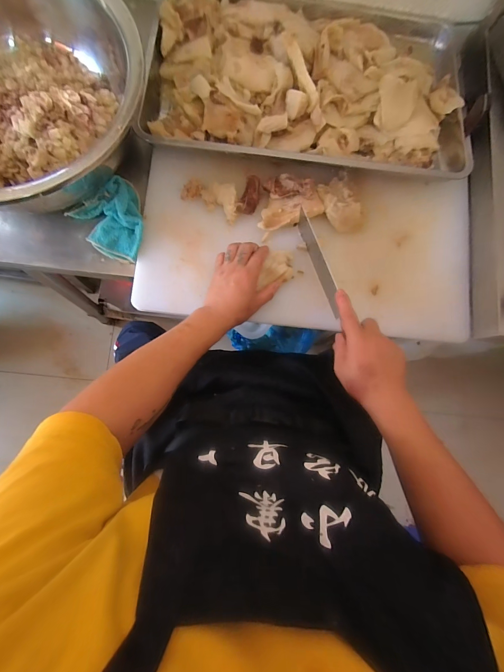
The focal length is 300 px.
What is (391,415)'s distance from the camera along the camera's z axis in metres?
0.380

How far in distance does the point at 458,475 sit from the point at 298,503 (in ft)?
0.669

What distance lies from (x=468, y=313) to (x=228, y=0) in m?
0.773

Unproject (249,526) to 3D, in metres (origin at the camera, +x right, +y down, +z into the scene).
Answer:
(-0.002, 0.153, 0.234)

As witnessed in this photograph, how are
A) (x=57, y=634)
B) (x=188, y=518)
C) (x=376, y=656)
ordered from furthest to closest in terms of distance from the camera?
(x=188, y=518)
(x=376, y=656)
(x=57, y=634)

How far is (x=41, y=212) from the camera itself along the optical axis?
0.524 meters

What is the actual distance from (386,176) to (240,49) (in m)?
0.350

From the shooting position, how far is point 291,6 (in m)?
0.644

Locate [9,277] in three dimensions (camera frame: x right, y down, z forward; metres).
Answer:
(-0.970, -0.229, 1.192)

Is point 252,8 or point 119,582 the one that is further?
point 252,8

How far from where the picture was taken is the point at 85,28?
499 mm

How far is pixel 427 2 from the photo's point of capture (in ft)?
2.110

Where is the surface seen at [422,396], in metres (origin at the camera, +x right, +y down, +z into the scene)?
(0.943, 0.338, 1.673)

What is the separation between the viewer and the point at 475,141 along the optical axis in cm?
57.8

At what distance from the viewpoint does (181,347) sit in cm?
40.4

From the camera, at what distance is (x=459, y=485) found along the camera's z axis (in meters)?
0.337

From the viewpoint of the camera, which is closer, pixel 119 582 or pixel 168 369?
pixel 119 582

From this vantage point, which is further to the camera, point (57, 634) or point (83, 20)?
point (83, 20)

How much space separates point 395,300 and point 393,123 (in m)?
0.329

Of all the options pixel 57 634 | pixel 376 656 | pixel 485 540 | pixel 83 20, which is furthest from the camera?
pixel 83 20

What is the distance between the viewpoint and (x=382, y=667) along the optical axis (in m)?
0.163

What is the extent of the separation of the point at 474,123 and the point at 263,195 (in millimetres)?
409

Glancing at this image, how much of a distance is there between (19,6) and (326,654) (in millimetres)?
850
